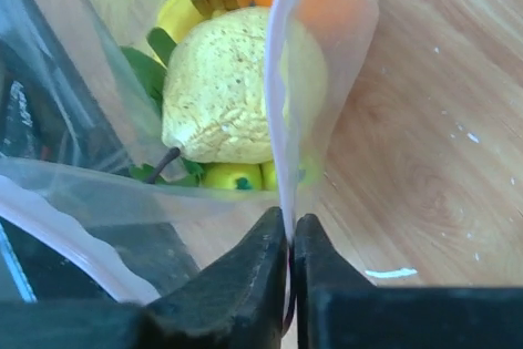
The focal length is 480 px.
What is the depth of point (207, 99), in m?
0.193
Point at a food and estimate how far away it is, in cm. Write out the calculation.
Position in the image: (237, 176)
Edge pixels: (204, 175), (262, 178)
Size in pixels = √((262 − 204)² + (178 − 175)²) = 58 px
True size ≈ 2.8 cm
Depth = focal length × true size / size in pixels = 480 × 2.8 / 58 = 23.2 cm
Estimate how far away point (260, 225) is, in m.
0.127
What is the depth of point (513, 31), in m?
0.329
